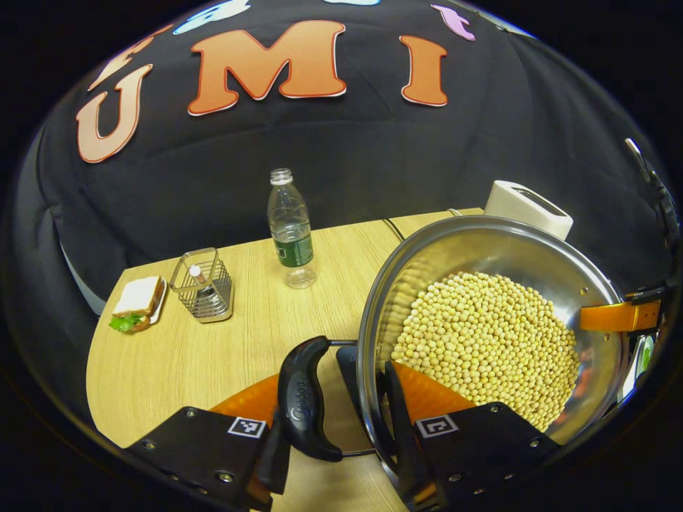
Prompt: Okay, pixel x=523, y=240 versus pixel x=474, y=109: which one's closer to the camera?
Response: Pixel x=523, y=240.

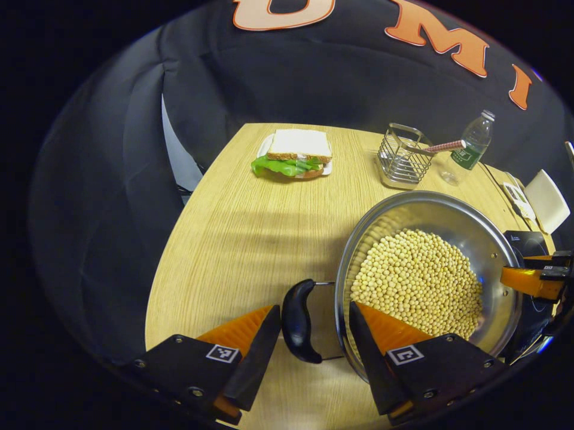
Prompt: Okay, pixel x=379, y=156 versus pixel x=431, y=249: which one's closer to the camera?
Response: Pixel x=431, y=249.

